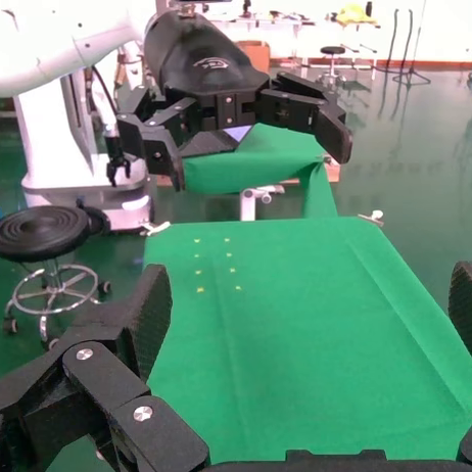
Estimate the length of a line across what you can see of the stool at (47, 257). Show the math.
Physical size ≈ 35.8 cm
Opposite edges: (38, 206), (57, 314)
Apparent size = √((57 − 38)² + (314 − 206)²) = 110 px
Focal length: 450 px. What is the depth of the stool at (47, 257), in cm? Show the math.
Distance = focal length × physical size / apparent size = 450 × 35.8 / 110 = 146.5 cm
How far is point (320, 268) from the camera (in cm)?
93.8
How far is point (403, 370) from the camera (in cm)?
70.6
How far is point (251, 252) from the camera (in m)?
0.99
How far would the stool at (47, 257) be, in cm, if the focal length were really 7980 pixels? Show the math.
Distance = focal length × physical size / apparent size = 7980 × 35.8 / 110 = 2597.1 cm
